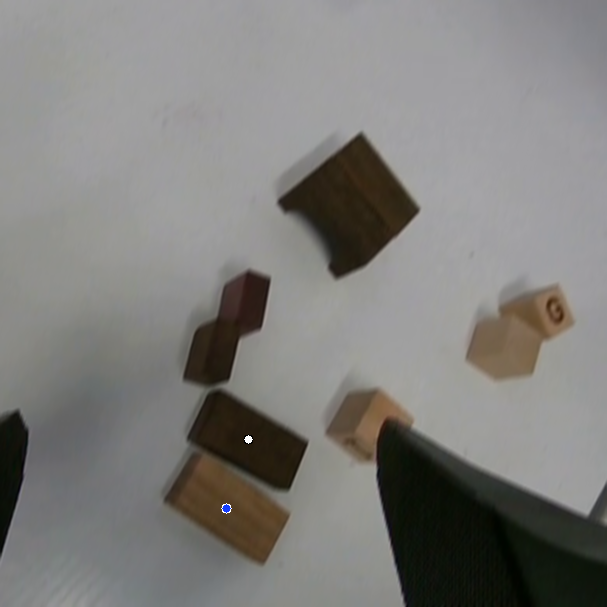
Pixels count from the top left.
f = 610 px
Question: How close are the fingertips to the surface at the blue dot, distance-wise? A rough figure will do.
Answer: 164 millimeters

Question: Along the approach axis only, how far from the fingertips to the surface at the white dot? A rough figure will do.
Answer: 84 millimeters

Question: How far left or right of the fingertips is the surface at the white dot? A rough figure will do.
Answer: right: 18 millimeters

